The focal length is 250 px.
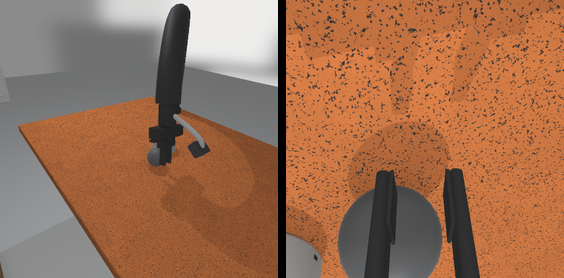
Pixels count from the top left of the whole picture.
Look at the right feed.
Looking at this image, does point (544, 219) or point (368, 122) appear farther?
point (544, 219)

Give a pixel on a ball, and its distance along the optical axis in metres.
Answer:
(410, 236), 0.113 metres

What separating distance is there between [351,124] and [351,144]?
0.042 ft

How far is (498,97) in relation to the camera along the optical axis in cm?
13.2

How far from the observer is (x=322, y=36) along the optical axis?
9.8 cm

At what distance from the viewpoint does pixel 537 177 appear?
180 mm

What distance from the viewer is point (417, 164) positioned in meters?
0.148

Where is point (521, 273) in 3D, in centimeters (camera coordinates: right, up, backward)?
(10.7, -14.9, -27.5)

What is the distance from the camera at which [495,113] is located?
0.138 m

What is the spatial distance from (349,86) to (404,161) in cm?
5.4

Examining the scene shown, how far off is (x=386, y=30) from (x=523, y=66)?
7.0 cm

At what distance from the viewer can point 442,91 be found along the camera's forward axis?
12.3 cm

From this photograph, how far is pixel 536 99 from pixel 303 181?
13.9cm

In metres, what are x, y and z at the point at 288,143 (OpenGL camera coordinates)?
(-0.068, -0.002, -0.122)

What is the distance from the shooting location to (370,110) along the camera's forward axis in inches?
4.75

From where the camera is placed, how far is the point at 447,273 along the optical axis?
23.9cm
